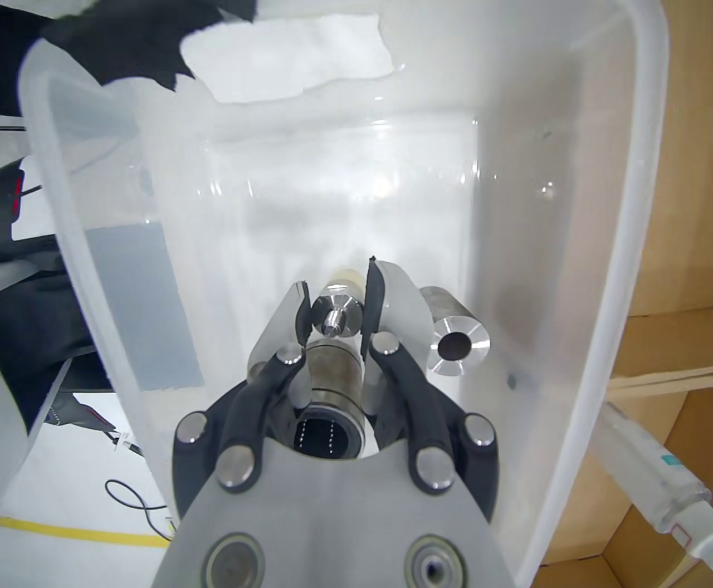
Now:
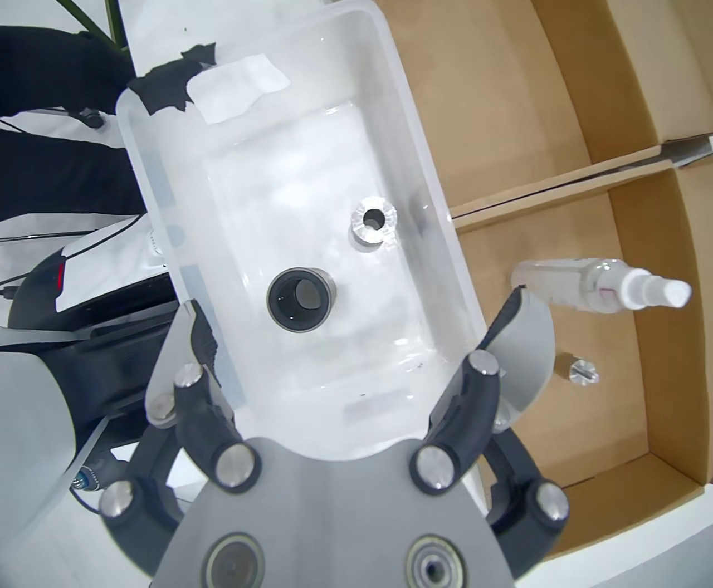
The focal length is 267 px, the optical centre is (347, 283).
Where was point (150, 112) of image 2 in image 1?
[101, 81]
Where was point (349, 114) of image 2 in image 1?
[460, 133]
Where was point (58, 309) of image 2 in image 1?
[14, 237]
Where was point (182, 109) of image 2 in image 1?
[169, 86]
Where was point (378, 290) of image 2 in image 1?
hidden
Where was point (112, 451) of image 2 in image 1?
[74, 394]
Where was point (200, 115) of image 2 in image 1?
[207, 90]
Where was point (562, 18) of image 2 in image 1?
out of view
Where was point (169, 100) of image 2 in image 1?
[139, 67]
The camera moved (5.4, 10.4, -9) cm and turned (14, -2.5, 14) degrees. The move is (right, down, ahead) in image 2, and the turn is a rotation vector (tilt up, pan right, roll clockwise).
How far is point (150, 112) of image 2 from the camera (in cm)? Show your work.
In image 1: (101, 81)
Lens distortion: too large to triangulate
Depth ≈ 19.3 cm
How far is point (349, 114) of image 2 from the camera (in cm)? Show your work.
In image 1: (460, 133)
Lens distortion: small
Without the rotation = (460, 133) rotated by (-14, 2.5, -14) degrees = (432, 187)
Disparity in x = 432 − 349 = 83 px
Pixels from centre = 432 − 347 = 85 px
Depth = (focal length × move right − pixels from centre × move ahead) ÷ disparity = (267 × 5.4 − 85 × (-9)) ÷ 83 = (1441.8 − (-765)) ÷ 83 = 2206.8 ÷ 83 = 26.6 cm
